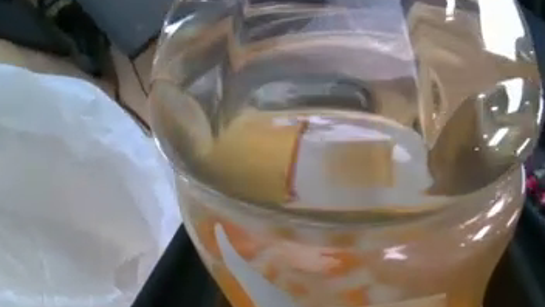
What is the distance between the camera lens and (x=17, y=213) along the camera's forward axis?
0.45 meters

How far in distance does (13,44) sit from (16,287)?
436mm

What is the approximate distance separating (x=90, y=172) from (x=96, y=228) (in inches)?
2.41

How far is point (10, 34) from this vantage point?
2.299 ft

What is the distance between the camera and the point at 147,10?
68.7 cm

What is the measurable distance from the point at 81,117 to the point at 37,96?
35 millimetres

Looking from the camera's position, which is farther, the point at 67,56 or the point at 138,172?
the point at 67,56

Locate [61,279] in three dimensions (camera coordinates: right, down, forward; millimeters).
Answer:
(-174, 105, 425)

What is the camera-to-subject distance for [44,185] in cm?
45.6

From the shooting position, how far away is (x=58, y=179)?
45.8 centimetres

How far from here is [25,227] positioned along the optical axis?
0.45 meters

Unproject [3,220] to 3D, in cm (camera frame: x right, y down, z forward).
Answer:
(-22.0, 5.6, 43.1)

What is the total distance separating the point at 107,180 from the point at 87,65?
1.351 ft

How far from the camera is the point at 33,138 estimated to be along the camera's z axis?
1.418 ft

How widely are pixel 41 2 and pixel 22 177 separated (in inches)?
20.12

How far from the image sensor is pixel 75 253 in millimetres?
464

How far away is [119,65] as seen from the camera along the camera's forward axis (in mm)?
875

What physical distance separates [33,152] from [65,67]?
0.38m

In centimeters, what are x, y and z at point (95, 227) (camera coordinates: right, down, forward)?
(-16.6, 7.0, 48.7)
